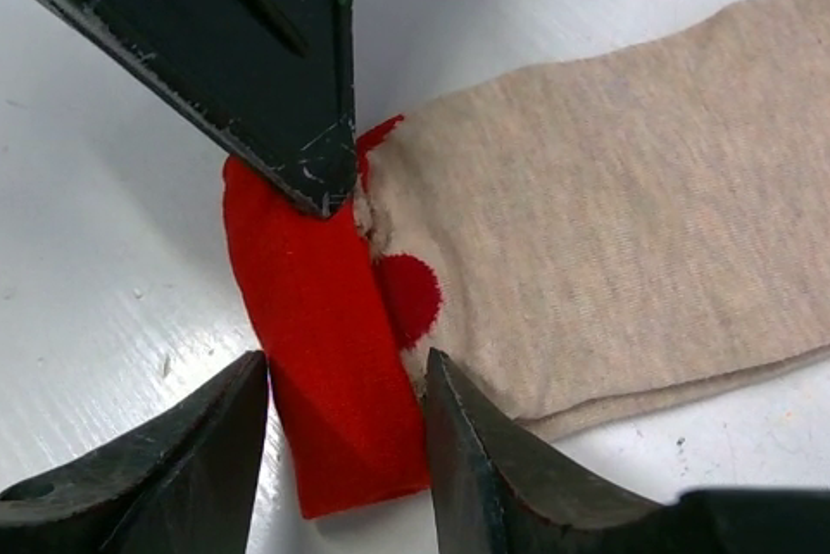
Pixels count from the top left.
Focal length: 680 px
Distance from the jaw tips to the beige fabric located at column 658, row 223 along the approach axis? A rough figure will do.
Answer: 0.03m
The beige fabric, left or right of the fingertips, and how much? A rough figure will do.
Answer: Right: 0.07m
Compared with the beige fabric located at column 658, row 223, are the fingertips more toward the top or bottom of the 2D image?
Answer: Bottom
